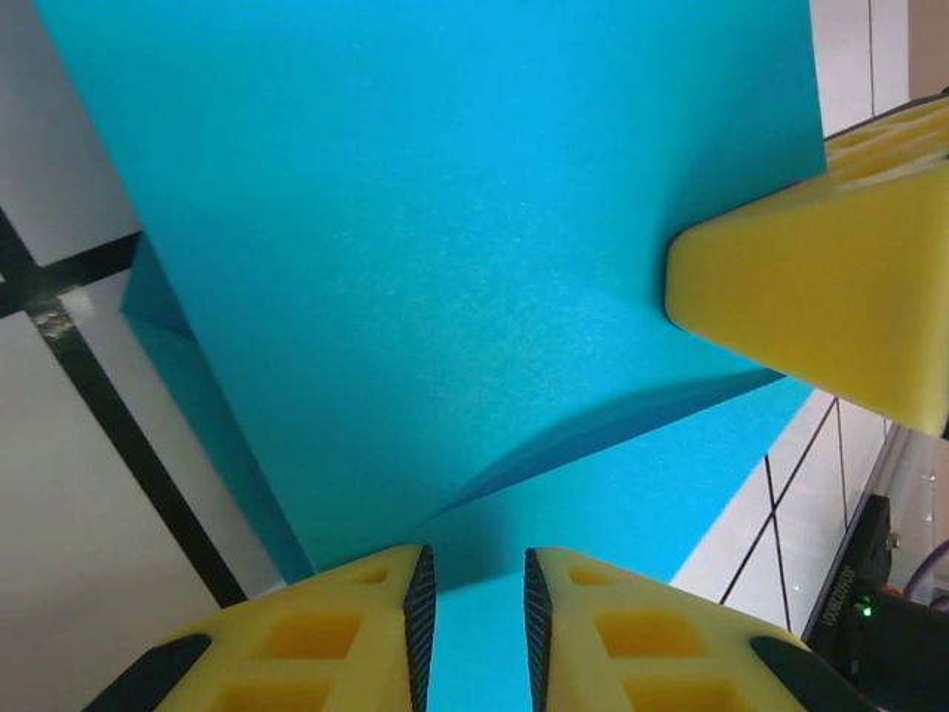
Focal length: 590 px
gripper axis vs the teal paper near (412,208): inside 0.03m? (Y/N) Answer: N.
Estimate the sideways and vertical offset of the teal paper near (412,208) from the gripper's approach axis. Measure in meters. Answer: 0.009 left / 0.056 up
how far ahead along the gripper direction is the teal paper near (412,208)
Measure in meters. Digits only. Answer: 0.007
